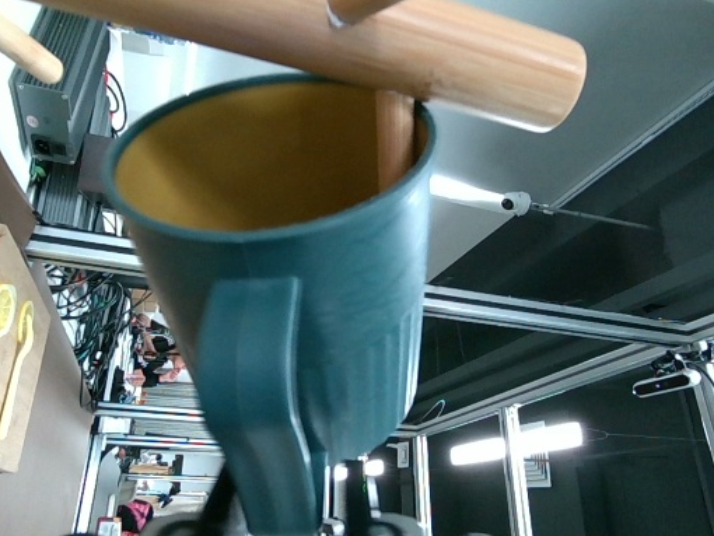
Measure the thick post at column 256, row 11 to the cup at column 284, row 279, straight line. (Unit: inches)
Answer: Best guess: 2.3 in.
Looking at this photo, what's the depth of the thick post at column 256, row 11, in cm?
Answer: The depth is 11.6 cm.
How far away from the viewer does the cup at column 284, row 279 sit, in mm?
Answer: Its depth is about 107 mm.
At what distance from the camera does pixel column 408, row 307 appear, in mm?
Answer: That's 125 mm.
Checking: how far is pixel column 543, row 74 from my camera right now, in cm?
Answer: Maybe 13.5 cm.
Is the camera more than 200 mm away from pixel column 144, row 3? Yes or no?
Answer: No.
